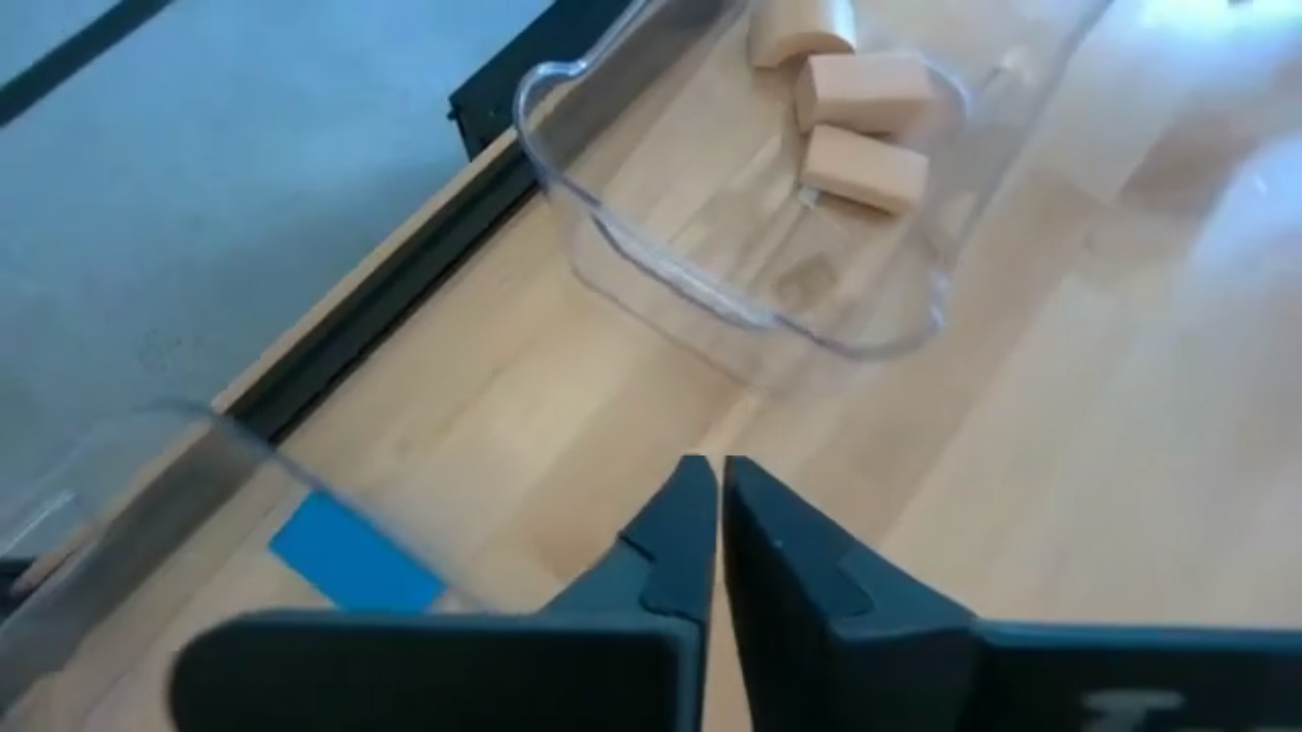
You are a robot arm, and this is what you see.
Taking its longest dimension, the tan block at column 869, row 171 measures about 6.9 cm.
In the real scene, the bright blue block at column 328, row 541 and the tan block at column 869, row 171 are separated by 32.1 cm, point to point.
The camera sees the bright blue block at column 328, row 541 at a depth of 26.6 cm.
The tan block at column 869, row 171 measures 3.3 cm across.
